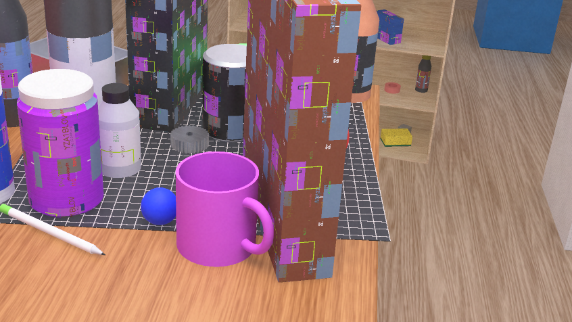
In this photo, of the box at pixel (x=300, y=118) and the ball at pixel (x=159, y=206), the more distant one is the ball.
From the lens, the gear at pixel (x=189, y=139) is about 96.9 centimetres away.
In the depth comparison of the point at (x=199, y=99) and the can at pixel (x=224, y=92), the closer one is the can at pixel (x=224, y=92).
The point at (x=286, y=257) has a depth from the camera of 73.9 centimetres.
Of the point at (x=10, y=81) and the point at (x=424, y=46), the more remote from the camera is the point at (x=424, y=46).
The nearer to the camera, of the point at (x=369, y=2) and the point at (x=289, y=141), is the point at (x=289, y=141).
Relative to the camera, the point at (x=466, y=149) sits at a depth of 278.3 centimetres.
